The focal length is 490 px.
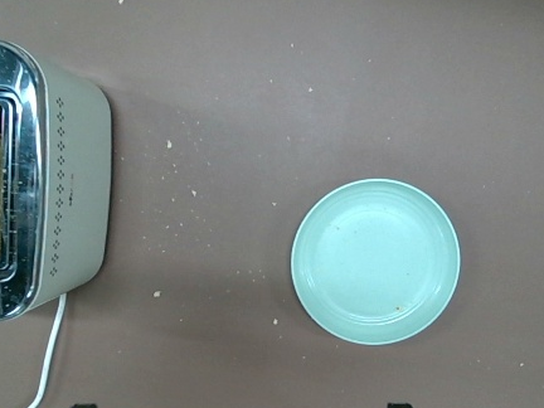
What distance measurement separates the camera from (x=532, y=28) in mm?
574

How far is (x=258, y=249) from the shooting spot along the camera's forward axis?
597 millimetres

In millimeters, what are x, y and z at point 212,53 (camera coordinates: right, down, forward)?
(-71, -178, 588)

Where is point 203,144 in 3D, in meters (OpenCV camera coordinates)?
(-0.083, -0.071, 0.593)

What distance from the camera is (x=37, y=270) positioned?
0.432 metres

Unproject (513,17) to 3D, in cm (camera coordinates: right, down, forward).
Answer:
(28.1, -21.7, 57.5)

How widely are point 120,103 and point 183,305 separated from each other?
0.844 feet

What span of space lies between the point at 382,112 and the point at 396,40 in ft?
0.277

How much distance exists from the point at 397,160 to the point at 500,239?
15.9 cm

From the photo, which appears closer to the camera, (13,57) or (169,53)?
(13,57)

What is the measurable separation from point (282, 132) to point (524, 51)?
29.9 centimetres

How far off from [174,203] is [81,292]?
6.48 inches

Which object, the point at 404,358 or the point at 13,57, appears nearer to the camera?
the point at 13,57

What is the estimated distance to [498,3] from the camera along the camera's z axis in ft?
1.885

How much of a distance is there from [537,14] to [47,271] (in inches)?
23.66

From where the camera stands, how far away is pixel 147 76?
1.942 feet

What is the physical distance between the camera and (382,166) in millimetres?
587

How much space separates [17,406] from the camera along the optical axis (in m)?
0.617

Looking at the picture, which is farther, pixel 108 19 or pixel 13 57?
pixel 108 19

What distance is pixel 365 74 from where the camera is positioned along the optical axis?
1.914ft

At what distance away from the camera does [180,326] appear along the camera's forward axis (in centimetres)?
60.5
